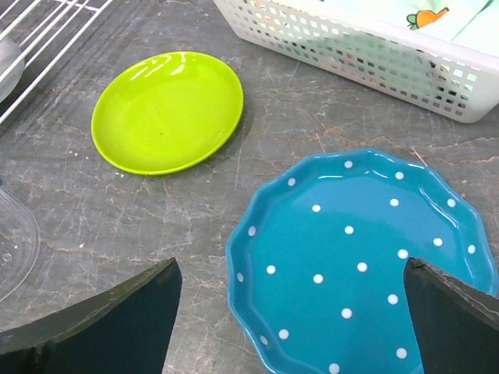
In an unaltered print of this photo, which half, right or left, should you tell a friend to check for the lime-green plate at pixel x=168, y=110?
Left
Suppose the image is cut in two down the middle and only the right piece is saved. Is the part of the blue dotted scalloped plate at pixel x=361, y=209 in the saved piece?
Yes
